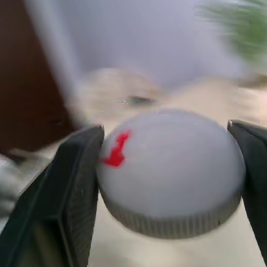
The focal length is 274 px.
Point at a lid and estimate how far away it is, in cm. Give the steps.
Position in the image: (170, 172)
Endpoints: (99, 160), (243, 189)
Apparent span = √((243 − 99)² + (189 − 160)²) = 147 px
Physical span ≈ 4.5 cm
Depth = focal length × physical span ÷ apparent span = 274 × 4.5 ÷ 147 = 8.4 cm
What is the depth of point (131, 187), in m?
0.079
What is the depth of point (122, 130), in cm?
9.7
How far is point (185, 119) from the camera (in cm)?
9.8
